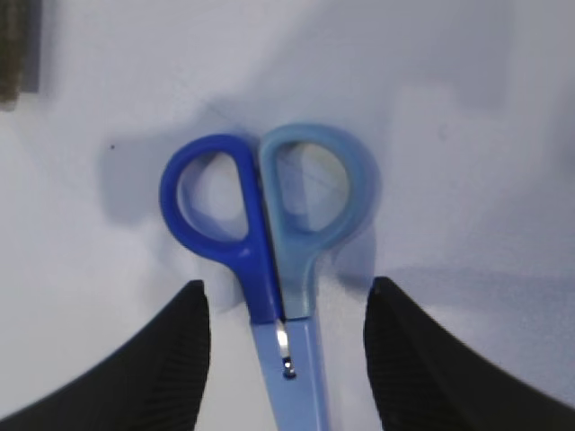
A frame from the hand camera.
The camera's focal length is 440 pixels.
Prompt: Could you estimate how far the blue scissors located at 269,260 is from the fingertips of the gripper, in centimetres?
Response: About 0.9 centimetres straight-line.

